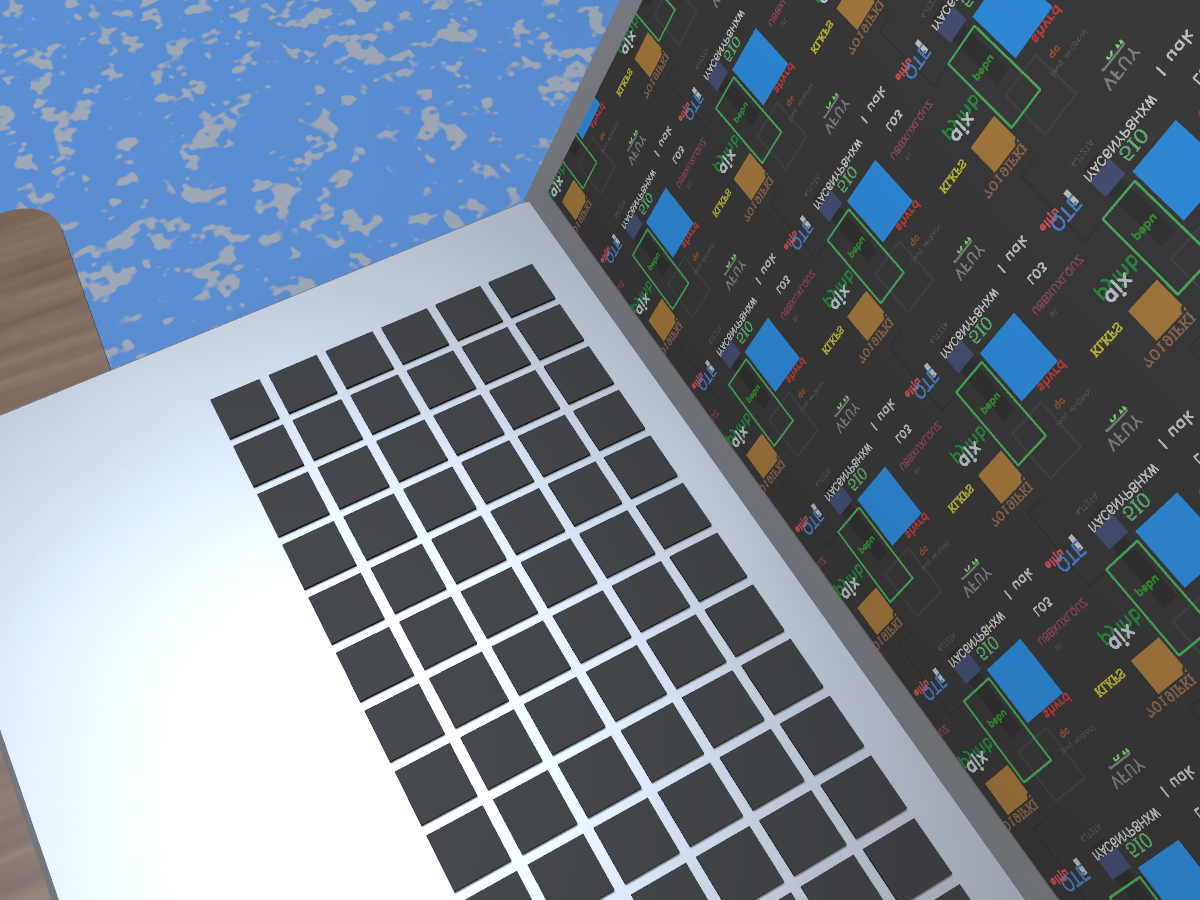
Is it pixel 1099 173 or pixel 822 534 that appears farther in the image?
pixel 822 534

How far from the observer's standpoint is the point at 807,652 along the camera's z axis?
1.207ft

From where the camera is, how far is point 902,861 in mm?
337

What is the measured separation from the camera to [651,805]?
0.344 metres

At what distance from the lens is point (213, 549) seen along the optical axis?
382mm

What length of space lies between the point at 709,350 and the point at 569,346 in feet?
0.163

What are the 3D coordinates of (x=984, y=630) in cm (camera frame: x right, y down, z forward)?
(9.5, 4.5, 33.2)

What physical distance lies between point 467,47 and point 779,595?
0.850 ft

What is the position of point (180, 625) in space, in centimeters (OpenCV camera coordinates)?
(-11.6, 4.8, 37.0)

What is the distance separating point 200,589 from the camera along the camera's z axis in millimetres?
375

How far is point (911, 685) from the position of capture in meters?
0.352

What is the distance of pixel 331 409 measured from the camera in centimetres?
40.7

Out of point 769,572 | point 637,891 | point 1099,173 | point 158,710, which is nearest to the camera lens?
point 1099,173

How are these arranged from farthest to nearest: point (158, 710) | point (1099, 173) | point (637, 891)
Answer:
point (158, 710) → point (637, 891) → point (1099, 173)

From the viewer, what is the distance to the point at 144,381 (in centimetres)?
41.2

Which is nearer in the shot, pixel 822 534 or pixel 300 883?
pixel 300 883

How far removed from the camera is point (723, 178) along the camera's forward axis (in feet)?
1.252

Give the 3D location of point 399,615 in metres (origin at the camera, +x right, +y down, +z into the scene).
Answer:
(-0.056, 0.046, 0.372)

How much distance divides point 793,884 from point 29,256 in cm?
32.0

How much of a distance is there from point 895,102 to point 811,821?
0.183 metres

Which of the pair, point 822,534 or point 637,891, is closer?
point 637,891

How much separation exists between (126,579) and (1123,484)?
0.865 feet

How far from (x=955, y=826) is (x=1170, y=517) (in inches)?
4.03
